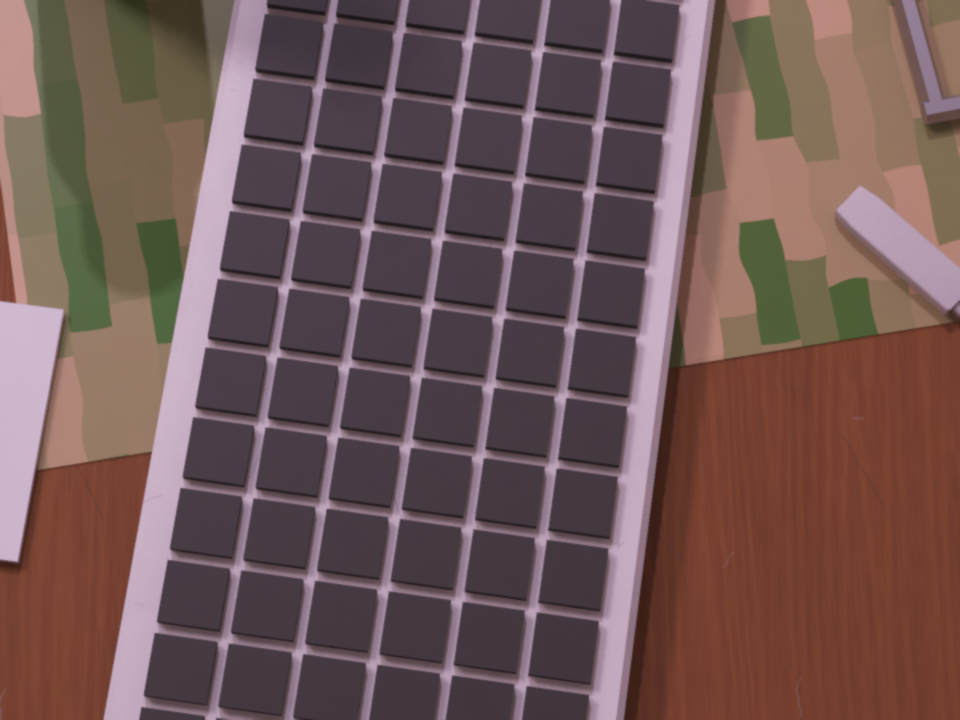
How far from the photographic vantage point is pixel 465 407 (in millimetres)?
684

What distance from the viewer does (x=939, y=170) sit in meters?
0.722

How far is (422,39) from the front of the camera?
2.337ft

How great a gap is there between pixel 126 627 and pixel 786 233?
0.206 meters

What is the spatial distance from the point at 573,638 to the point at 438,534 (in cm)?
4.4

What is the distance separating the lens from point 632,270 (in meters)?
0.695

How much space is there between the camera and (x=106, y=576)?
0.689 metres

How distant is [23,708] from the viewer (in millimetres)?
679

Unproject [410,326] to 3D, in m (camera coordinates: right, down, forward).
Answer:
(-0.018, -0.009, 0.690)

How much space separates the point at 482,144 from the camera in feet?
2.311

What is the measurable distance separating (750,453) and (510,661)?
89 millimetres

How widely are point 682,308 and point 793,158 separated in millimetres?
53

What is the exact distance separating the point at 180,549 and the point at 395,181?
114 millimetres

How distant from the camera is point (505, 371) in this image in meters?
0.687

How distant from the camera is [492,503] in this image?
0.677 metres

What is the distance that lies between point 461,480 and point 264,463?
51mm

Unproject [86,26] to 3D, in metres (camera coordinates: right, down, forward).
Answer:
(-0.109, -0.092, 0.731)

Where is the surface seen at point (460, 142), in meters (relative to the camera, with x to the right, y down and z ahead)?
(-0.005, -0.058, 0.704)
